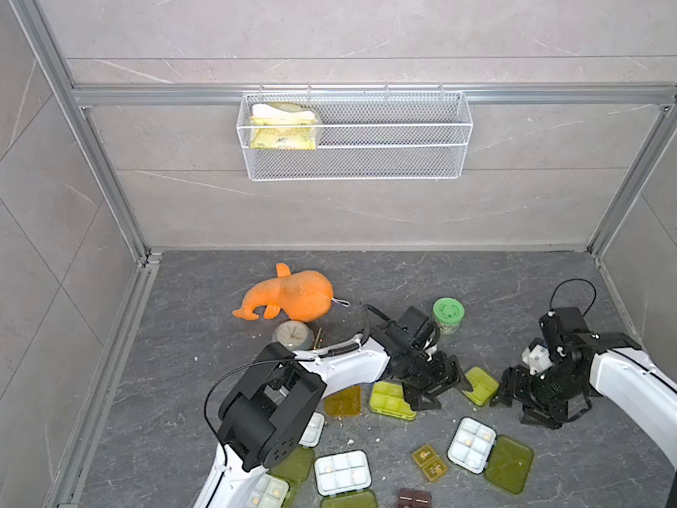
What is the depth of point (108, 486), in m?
0.861
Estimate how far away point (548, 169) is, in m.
1.085
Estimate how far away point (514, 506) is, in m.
0.836
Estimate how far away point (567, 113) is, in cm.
98.5
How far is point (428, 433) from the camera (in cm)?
92.3
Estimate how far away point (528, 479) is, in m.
0.865
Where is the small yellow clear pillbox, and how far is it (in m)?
(425, 456), 0.874 m
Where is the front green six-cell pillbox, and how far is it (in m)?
(349, 505), 0.837 m
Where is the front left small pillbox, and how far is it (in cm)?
(269, 495), 83.7 cm
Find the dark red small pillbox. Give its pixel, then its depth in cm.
(411, 504), 83.2 cm
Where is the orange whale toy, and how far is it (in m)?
(305, 295), 1.037 m
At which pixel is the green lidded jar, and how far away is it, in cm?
(447, 313), 104.0 cm
